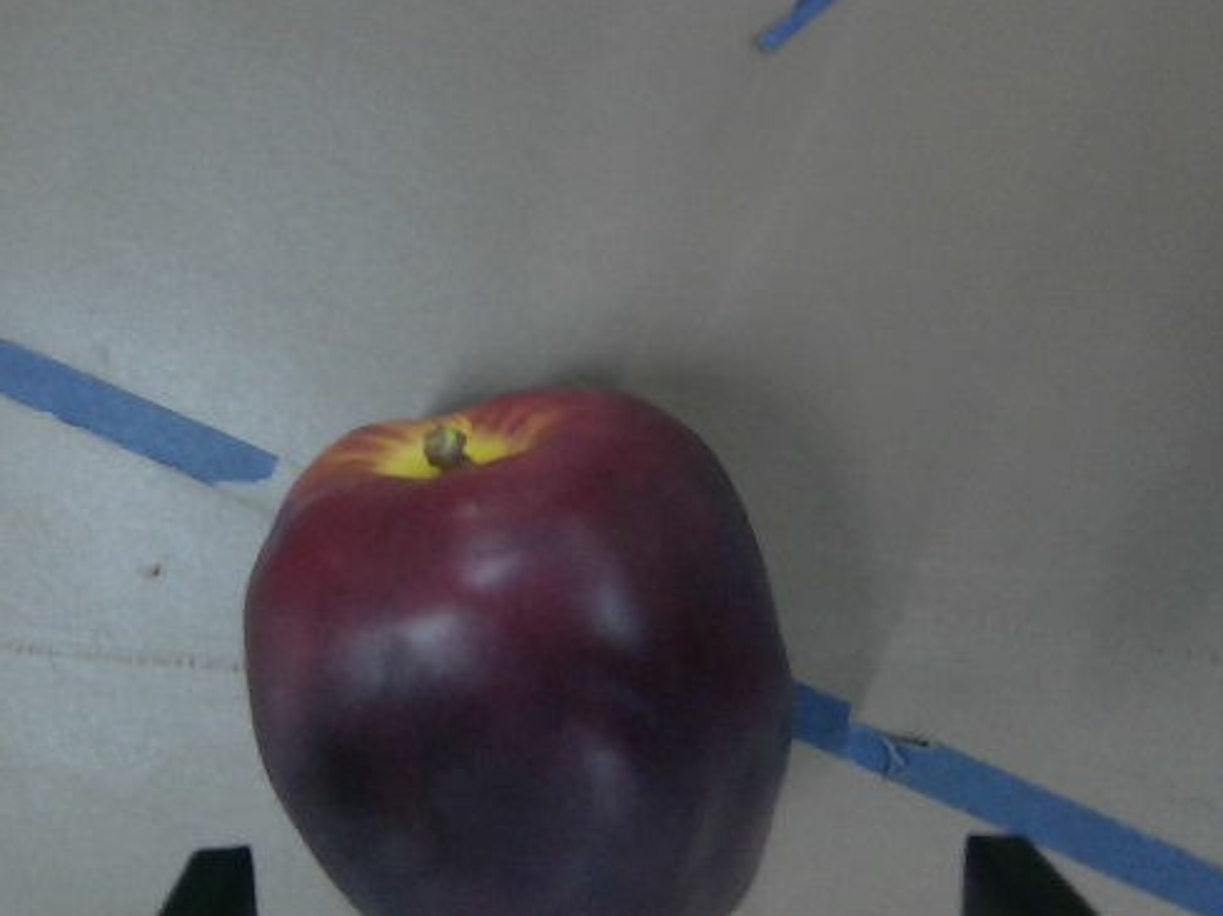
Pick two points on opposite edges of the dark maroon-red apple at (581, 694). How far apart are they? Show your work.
Real size ≈ 7.2 cm
Opposite edges: (268, 770), (785, 646)
Size in the image = √((785 - 268)² + (770 - 646)²) = 532 px
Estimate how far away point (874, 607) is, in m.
0.20
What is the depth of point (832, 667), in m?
0.20
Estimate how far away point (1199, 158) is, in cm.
17.9
